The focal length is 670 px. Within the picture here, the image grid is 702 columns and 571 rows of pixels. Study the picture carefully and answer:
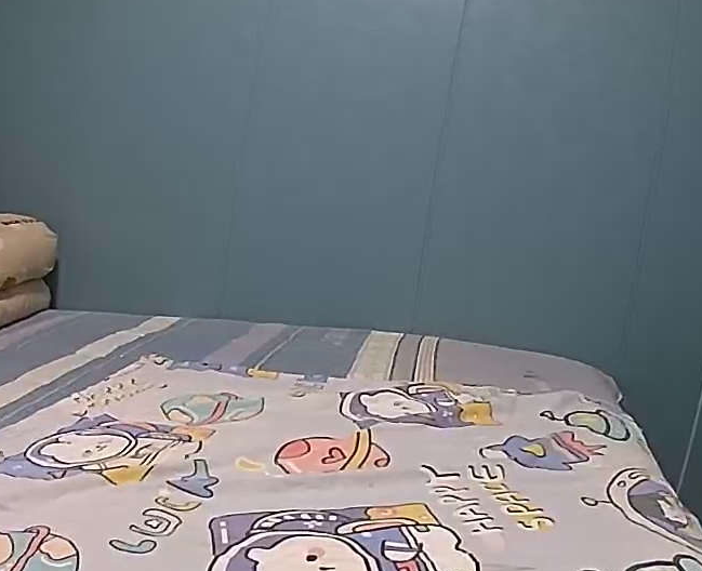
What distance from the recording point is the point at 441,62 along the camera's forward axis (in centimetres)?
184.0

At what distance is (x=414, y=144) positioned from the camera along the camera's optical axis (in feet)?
6.146

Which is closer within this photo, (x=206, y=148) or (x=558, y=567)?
(x=558, y=567)

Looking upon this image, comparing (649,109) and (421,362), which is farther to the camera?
(649,109)

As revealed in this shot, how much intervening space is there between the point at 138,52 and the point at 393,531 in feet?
6.129

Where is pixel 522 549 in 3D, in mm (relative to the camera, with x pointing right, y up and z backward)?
(177, -275, -638)

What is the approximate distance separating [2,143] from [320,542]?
2123 mm

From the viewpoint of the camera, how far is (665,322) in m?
1.753

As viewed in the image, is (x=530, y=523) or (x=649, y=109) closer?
(x=530, y=523)

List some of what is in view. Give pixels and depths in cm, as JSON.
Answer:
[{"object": "cartoon space-print bedsheet", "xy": [336, 568], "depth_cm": 60.4}]

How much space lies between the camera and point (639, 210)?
1752mm

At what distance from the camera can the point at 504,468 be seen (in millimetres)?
870

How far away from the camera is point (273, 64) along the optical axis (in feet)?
6.364

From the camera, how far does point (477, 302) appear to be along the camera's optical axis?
186.9 centimetres

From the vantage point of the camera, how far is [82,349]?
1519 millimetres

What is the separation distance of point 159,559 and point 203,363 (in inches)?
31.89

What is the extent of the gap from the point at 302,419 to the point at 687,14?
5.192 feet

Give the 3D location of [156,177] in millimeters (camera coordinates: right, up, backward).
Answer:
(-617, 363, -2037)
